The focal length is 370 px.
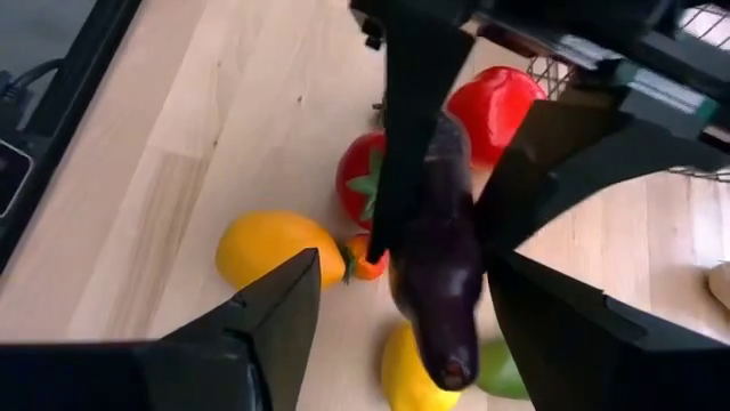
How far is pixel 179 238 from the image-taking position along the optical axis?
25.7 cm

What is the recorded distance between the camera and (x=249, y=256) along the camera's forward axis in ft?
0.701

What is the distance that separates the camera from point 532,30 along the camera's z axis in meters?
0.092

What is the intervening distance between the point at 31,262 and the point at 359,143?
0.737 ft

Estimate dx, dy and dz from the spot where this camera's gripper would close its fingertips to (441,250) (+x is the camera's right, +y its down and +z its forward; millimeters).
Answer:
(11, -6, -6)

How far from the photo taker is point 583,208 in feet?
1.080

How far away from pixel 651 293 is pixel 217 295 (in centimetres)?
35.6

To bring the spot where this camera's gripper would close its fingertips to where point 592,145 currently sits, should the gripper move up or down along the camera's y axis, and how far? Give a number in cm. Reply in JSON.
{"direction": "up", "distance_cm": 3.3}

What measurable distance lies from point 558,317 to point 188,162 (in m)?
0.266

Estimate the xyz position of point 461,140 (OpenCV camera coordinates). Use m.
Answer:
(0.035, -0.024, 0.135)

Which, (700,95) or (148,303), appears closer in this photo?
(700,95)

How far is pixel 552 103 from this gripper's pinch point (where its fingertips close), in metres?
0.073

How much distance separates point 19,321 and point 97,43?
0.200m

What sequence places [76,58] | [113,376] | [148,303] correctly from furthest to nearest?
1. [76,58]
2. [148,303]
3. [113,376]

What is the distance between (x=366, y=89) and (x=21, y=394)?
0.309m

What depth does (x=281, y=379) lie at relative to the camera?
0.074 meters

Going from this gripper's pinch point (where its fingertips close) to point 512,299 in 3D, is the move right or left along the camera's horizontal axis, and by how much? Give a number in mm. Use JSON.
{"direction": "right", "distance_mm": 25}

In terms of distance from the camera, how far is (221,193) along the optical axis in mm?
271

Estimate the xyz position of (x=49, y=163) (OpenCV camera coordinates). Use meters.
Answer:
(-0.215, -0.029, 0.251)

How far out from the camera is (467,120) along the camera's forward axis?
0.275 meters

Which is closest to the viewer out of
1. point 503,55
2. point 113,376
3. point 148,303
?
point 113,376

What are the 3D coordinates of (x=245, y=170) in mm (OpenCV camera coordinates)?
(-89, -27, 279)

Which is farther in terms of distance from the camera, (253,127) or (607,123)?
(253,127)

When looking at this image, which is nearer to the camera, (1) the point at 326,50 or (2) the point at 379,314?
(2) the point at 379,314

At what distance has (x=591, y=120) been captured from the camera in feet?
0.310

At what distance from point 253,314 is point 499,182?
91mm

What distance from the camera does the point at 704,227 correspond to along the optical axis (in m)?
0.349
